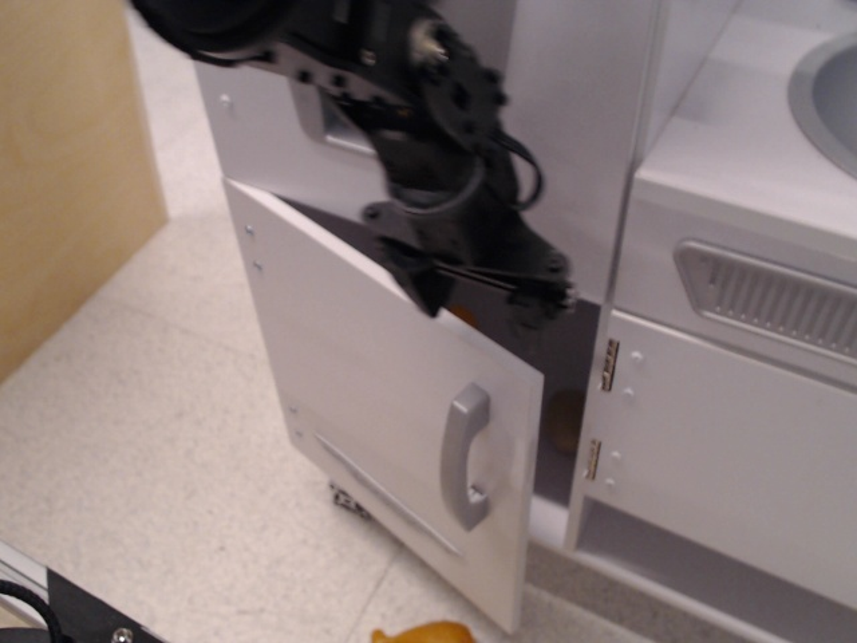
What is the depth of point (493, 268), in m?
0.349
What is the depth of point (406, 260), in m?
0.385
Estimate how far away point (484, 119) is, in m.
0.307
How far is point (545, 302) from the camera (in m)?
0.360
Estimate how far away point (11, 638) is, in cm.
25.3
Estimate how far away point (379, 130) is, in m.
0.296
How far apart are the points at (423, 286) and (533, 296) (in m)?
0.073
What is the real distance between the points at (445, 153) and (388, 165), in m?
0.025
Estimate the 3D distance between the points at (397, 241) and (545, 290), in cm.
7.6
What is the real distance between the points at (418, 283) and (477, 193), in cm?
7.9
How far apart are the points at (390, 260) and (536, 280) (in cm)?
7.4
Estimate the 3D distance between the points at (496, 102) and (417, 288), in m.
0.115
